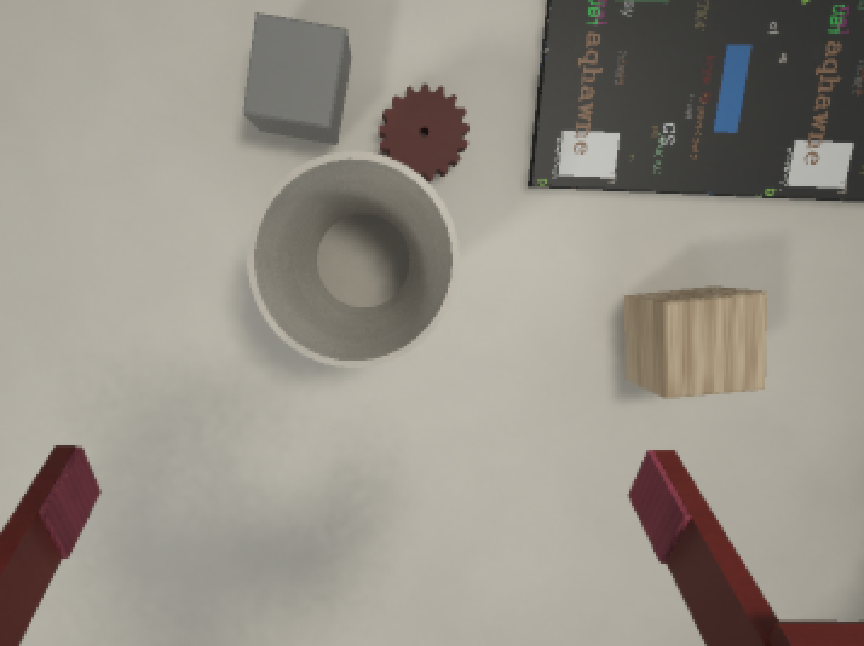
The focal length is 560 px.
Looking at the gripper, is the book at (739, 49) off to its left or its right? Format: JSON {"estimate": "right"}
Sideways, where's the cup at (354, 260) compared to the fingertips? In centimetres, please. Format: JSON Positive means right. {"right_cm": -0.7}
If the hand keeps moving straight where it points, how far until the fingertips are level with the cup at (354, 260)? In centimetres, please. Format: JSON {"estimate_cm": 23.7}
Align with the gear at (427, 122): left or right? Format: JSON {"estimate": "right"}
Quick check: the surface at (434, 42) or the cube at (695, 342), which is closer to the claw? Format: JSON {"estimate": "cube at (695, 342)"}
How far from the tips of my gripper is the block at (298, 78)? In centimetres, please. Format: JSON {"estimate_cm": 24.4}
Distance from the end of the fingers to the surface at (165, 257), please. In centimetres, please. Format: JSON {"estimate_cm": 28.4}
